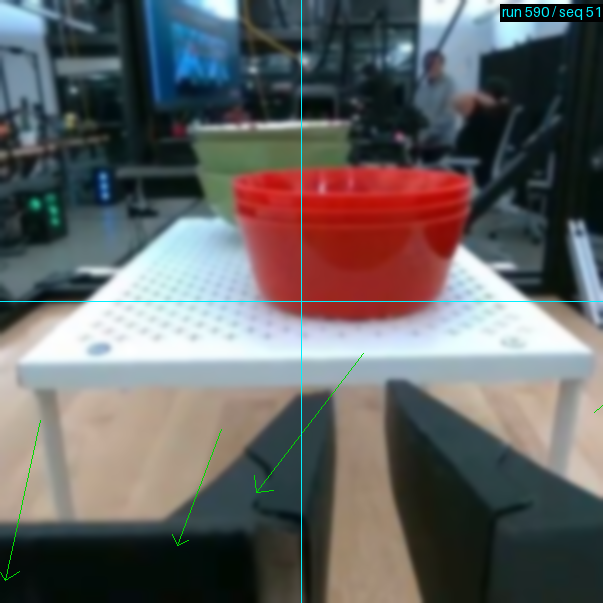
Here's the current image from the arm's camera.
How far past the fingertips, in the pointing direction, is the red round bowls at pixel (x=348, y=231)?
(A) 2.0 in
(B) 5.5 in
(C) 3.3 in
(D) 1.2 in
B
